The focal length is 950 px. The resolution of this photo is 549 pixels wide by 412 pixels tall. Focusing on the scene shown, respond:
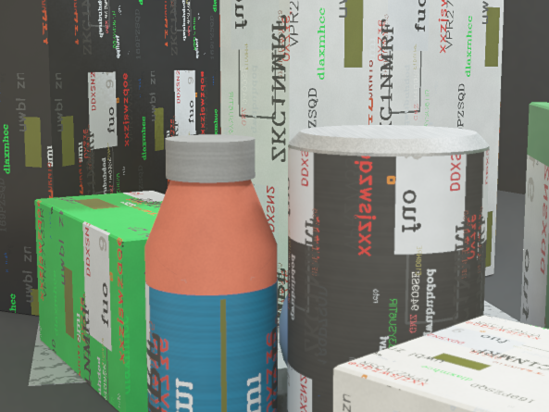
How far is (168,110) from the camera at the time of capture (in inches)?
24.68

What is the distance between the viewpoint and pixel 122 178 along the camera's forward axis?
1.913 ft

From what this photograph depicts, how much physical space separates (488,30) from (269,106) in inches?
7.22

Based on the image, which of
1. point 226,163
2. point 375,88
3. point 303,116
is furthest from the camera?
point 375,88

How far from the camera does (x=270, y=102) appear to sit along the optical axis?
501mm

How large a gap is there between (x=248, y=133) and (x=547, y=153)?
0.679ft

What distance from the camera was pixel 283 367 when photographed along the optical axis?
17.76 inches

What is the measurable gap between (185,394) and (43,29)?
272 millimetres

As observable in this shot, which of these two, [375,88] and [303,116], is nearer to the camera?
[303,116]

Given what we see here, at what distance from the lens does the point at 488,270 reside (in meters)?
0.636

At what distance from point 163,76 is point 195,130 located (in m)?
0.057

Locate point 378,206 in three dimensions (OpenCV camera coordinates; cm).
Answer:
(3.1, 0.0, 28.3)

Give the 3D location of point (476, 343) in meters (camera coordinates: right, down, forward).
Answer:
(0.053, 0.036, 0.246)

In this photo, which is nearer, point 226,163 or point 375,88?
point 226,163

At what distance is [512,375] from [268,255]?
0.360ft

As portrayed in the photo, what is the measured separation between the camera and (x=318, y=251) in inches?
11.61

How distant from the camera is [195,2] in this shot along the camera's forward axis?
651mm

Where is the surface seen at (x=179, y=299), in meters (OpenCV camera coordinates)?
(-0.031, 0.030, 0.305)

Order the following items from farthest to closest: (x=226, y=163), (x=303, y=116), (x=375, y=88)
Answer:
(x=375, y=88) > (x=303, y=116) > (x=226, y=163)

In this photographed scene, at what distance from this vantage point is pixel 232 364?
0.308 m

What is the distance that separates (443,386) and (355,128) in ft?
0.428

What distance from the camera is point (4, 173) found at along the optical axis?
0.535 m
